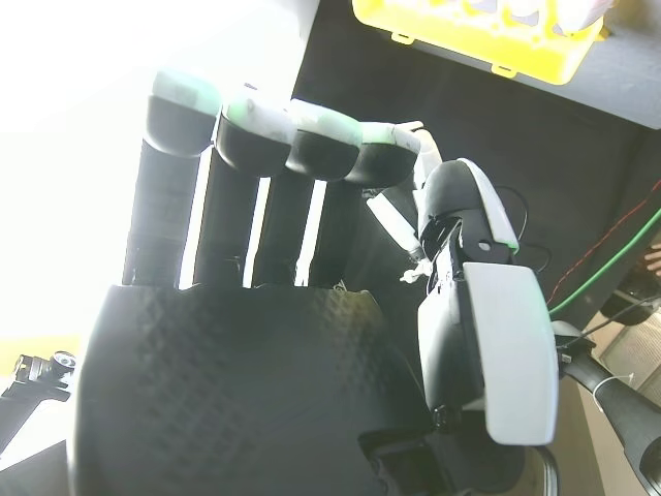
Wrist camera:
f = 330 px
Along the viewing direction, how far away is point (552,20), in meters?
0.292 m.

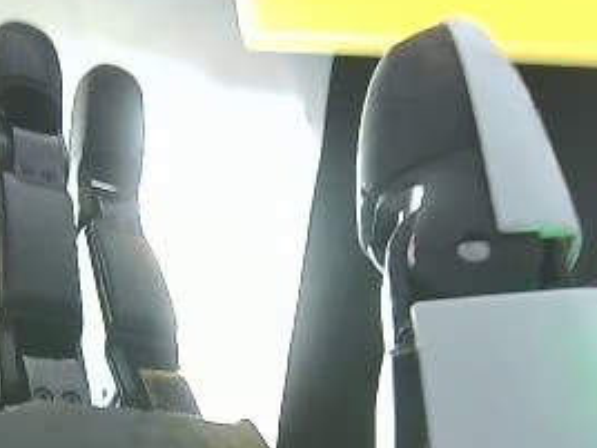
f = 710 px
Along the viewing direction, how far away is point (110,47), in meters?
0.448 m.

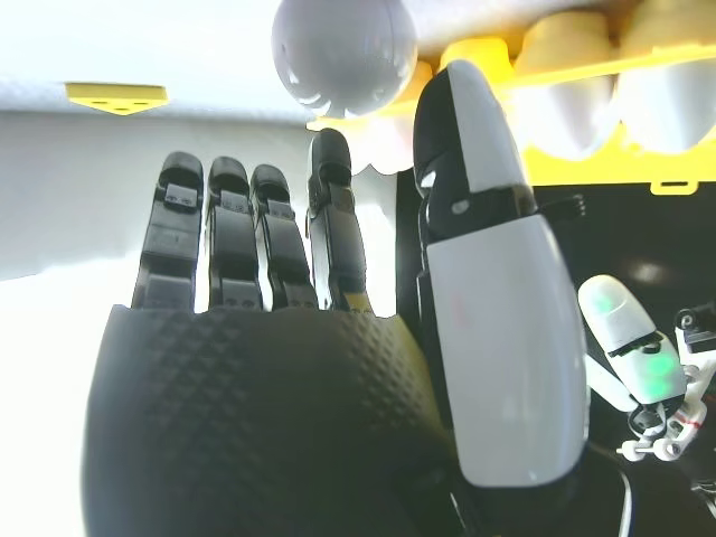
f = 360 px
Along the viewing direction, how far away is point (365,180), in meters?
0.429 m.

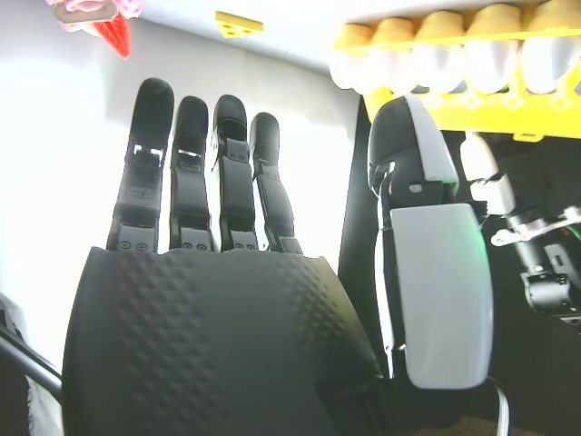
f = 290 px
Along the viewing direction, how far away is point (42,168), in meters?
0.322 m.

